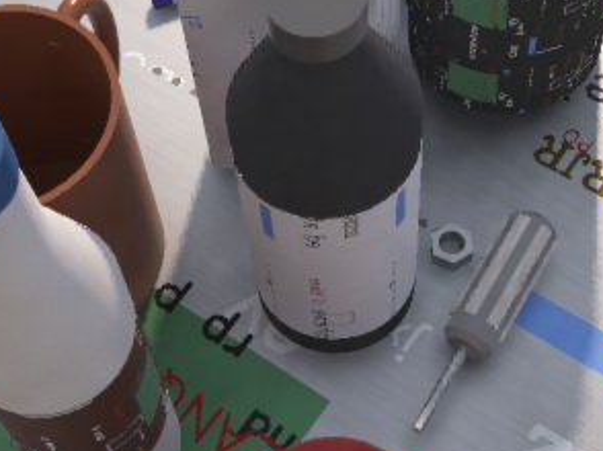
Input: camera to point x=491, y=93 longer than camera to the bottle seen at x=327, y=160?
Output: yes
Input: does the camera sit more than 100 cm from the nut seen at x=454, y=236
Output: no
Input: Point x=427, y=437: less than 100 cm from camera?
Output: yes
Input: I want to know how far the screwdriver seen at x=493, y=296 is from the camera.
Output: 54.8 cm
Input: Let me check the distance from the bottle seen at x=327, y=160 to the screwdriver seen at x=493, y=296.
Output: 13.8 cm
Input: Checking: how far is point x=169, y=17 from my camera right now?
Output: 64.5 cm
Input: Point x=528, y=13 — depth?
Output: 54.1 cm
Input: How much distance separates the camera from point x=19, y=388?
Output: 41.4 cm
